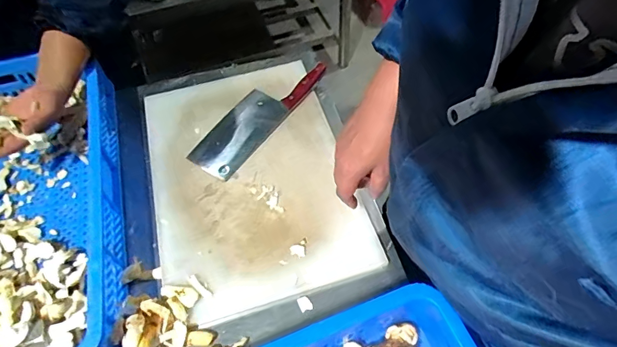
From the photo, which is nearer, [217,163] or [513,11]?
[513,11]

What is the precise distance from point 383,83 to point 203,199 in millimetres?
349

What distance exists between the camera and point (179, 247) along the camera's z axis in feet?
1.974

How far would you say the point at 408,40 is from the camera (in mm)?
259

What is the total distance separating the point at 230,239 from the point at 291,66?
379 millimetres

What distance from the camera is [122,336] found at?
1.684ft

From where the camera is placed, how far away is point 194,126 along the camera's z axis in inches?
28.78

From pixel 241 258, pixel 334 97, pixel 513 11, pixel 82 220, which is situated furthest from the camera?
pixel 334 97

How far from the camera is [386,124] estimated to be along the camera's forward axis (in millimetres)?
465

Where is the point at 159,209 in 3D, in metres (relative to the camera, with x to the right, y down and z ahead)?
(-0.232, 0.057, 0.634)

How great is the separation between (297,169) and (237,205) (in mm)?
114

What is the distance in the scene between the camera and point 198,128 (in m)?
0.729

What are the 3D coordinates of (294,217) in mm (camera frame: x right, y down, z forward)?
(-21, 67, 624)

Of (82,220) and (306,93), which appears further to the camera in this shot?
(306,93)

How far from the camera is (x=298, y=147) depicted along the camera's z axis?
707 mm

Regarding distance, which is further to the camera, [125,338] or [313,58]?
[313,58]

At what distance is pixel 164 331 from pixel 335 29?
155.5cm

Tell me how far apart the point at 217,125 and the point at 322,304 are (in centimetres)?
36.5

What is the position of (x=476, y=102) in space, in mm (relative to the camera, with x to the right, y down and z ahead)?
(80, -34, 193)

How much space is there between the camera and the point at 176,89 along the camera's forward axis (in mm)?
780

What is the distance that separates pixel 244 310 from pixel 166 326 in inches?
4.10

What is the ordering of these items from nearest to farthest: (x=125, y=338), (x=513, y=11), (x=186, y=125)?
(x=513, y=11)
(x=125, y=338)
(x=186, y=125)

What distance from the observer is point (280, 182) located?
65.4cm
